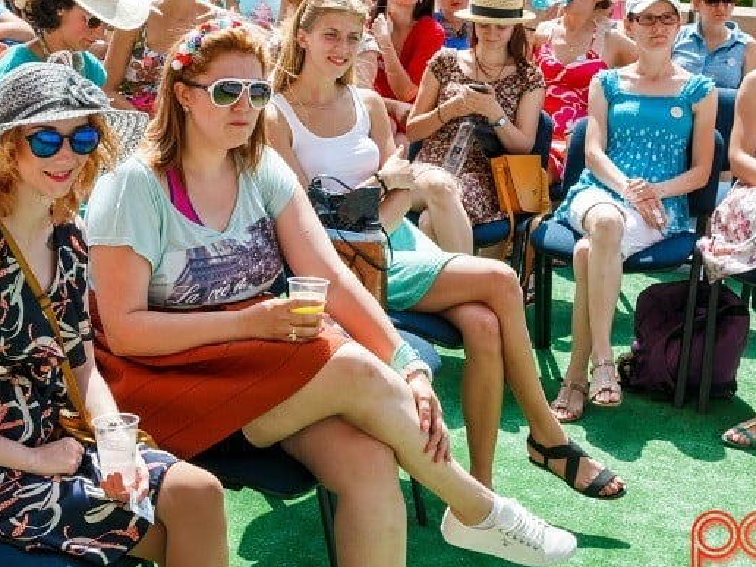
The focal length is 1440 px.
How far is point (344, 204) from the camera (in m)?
4.320
